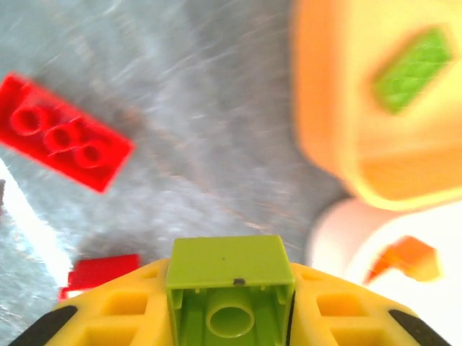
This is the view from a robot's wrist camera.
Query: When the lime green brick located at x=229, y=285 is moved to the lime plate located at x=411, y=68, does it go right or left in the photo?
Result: right
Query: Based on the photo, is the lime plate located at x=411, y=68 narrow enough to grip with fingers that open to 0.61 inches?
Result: no
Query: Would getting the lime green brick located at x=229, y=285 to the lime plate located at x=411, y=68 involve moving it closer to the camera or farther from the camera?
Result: farther
